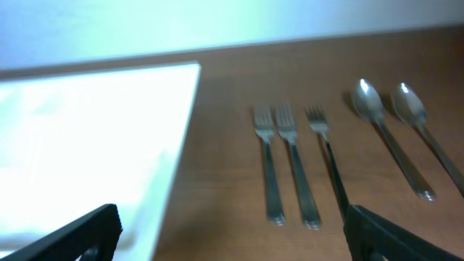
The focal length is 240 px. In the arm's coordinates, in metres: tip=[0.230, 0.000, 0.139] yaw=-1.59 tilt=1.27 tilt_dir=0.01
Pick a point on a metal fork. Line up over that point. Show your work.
Metal fork: pixel (286, 122)
Spot straight below the gripper: below the image
Offset right in the image: about 0.071 m
Offset up in the image: about 0.225 m
Image right, in the arm's axes = (cos(yaw), sin(yaw)) = (cos(-1.59), sin(-1.59)) = (-0.019, -1.000)
Image up, in the arm's axes = (-sin(yaw), cos(yaw)) = (1.000, -0.019)
Move = offset right * image right + offset up * image up = 0.071 * (-0.019, -1.000) + 0.225 * (1.000, -0.019) = (0.224, -0.075) m
Goal = tip + move = (0.230, 0.000) + (0.224, -0.075) = (0.454, -0.075) m
Distance to move = sqrt(0.224^2 + (-0.075)^2) = 0.236 m
Already lined up (within 0.02 m)? 0.236 >= 0.02, so no
